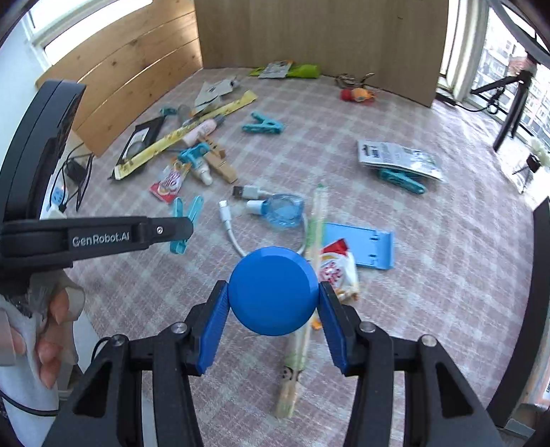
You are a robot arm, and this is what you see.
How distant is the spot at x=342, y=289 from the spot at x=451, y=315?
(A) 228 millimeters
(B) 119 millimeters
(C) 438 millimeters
B
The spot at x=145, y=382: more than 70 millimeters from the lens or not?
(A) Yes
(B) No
A
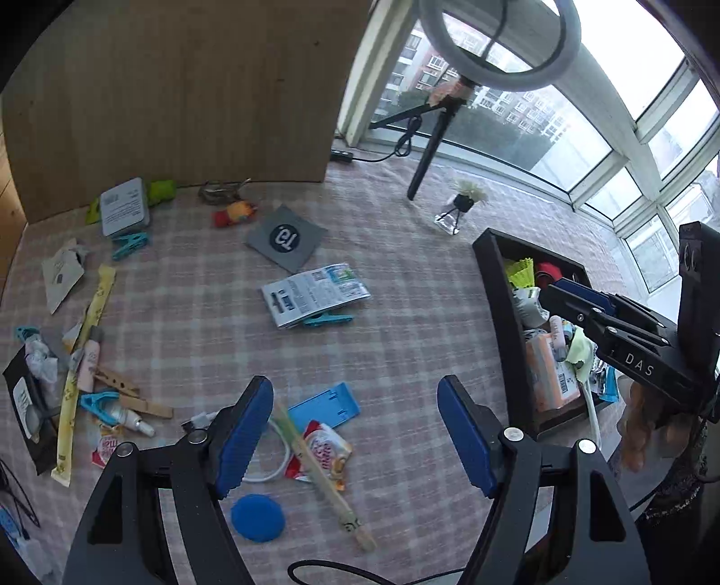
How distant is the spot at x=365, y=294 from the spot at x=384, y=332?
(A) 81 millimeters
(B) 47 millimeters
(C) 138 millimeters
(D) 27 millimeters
B
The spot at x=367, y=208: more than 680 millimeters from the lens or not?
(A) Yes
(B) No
B
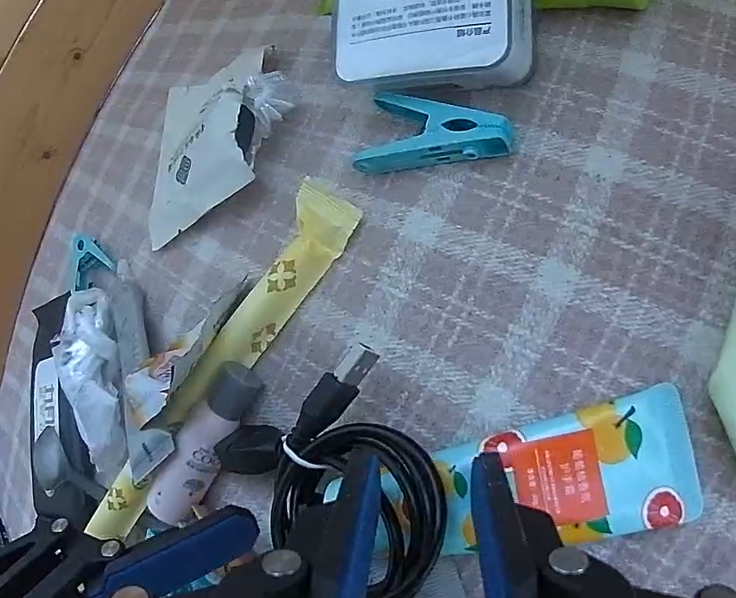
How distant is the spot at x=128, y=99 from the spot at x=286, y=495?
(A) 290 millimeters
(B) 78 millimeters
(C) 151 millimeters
A
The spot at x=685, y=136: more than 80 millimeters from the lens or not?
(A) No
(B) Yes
B
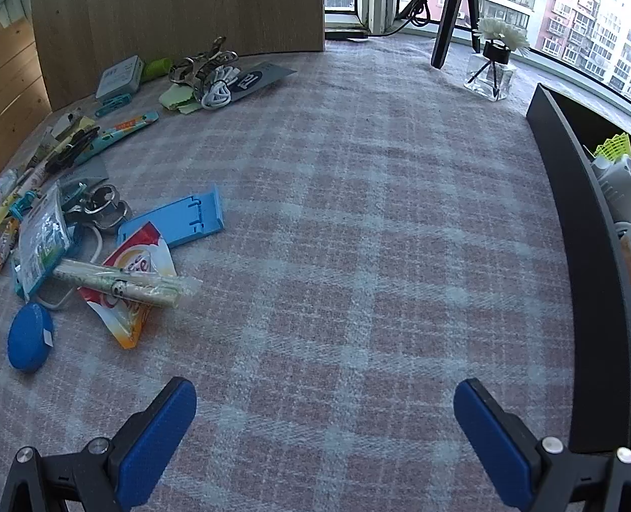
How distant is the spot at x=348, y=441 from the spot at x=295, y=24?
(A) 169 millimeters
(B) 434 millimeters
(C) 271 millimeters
B
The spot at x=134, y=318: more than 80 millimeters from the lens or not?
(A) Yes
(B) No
A
